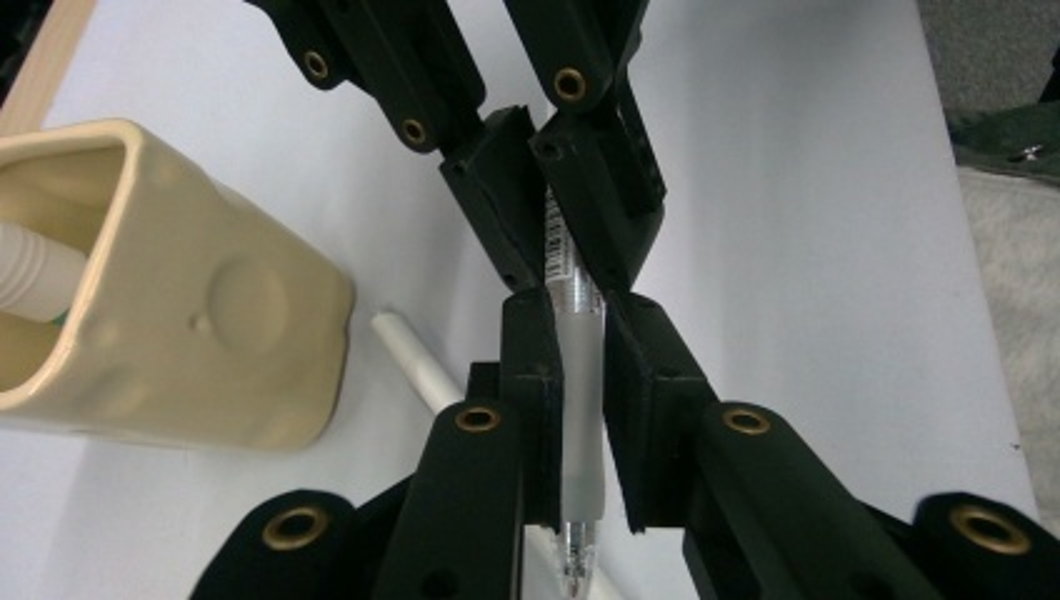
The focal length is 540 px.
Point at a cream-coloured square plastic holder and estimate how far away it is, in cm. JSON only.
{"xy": [193, 358], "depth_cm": 15.4}
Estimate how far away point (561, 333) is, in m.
0.094
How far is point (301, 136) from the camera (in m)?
0.287
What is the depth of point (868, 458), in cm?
17.1
